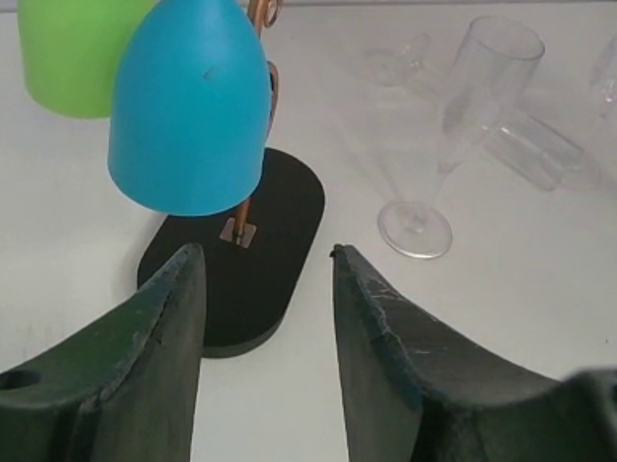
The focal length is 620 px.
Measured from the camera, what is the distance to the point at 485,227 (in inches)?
23.74

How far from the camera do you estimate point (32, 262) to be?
0.484 metres

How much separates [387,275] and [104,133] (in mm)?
300

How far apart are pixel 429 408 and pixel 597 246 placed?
2.019ft

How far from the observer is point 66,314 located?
1.514 ft

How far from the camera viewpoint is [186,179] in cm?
29.9

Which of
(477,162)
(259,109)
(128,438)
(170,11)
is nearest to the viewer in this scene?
(128,438)

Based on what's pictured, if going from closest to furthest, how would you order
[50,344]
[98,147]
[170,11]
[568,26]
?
[170,11], [50,344], [98,147], [568,26]

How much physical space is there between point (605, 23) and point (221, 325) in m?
0.792

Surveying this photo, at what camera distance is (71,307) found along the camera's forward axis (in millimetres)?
466

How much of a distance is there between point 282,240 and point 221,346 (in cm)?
11.2

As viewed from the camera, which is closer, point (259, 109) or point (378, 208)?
point (259, 109)

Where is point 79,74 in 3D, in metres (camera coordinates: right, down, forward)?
(-0.126, -0.086, 0.330)

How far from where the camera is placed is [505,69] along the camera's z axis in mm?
416

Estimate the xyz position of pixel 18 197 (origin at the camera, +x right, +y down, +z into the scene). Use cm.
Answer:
(-25.0, -2.9, 52.2)

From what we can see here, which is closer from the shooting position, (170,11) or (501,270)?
(170,11)

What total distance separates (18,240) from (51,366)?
46.3 centimetres

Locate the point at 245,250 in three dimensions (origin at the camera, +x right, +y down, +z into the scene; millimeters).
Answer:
(-52, 15, 511)

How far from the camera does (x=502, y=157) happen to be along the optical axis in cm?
67.6

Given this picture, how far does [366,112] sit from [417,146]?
0.070m

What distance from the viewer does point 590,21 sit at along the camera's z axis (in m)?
0.928

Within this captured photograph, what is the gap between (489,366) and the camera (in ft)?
0.262

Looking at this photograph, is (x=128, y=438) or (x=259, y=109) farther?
(x=259, y=109)
